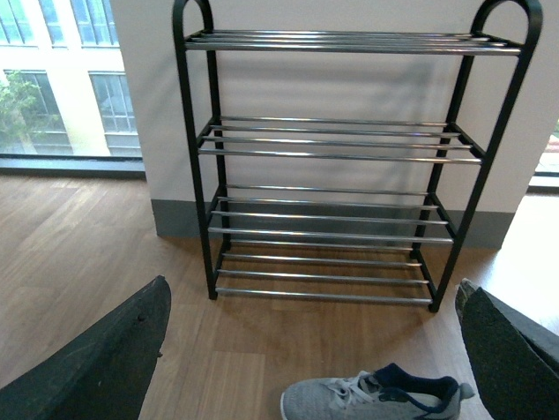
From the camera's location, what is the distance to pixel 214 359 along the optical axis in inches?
25.41

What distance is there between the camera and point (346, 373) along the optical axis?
62.4 cm

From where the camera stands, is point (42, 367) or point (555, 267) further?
point (555, 267)

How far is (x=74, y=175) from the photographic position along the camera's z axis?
1313 millimetres

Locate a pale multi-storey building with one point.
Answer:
[107,96]

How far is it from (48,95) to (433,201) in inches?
60.36

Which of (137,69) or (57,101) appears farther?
(57,101)

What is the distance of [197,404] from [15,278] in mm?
578

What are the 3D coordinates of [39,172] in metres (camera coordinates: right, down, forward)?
(-0.920, -0.144, 1.333)

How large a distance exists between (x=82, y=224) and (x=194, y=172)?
62.8cm

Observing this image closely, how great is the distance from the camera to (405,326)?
2.341 feet

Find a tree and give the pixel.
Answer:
(14, 108)

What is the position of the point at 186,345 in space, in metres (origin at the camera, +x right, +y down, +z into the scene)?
(-0.179, 0.261, 0.670)

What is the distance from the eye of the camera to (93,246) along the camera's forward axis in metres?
0.93

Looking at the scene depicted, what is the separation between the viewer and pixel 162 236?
96.9 cm

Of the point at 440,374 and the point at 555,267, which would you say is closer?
the point at 440,374

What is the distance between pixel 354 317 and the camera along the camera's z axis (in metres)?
0.73

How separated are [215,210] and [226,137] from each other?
203 millimetres

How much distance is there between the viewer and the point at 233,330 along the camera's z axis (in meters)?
0.70
